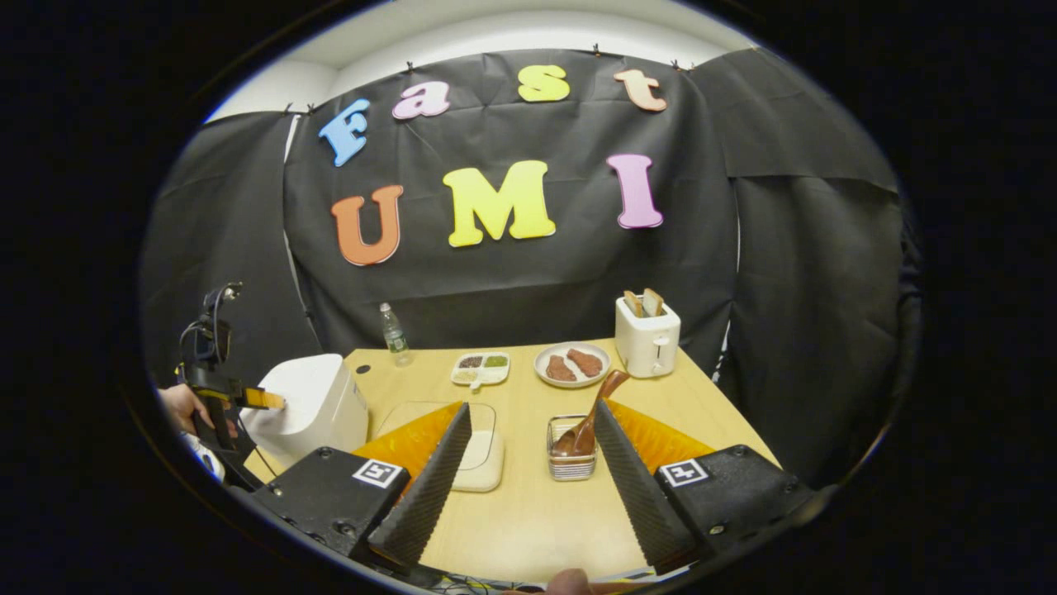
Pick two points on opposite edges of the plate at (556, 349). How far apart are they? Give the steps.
Actual size: about 20.2 cm
Edge pixels: (534, 365), (609, 365)
Size in pixels = 609 - 534 = 75 px
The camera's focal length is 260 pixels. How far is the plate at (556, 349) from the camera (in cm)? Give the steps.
Distance = focal length * actual size / size in pixels = 260 * 20.2 / 75 = 70.0 cm
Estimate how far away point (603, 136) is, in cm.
75.3
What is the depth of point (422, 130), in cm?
70.5
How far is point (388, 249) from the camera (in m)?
0.81
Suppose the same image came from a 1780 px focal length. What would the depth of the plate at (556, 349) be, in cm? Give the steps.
Distance = focal length * actual size / size in pixels = 1780 * 20.2 / 75 = 479.4 cm
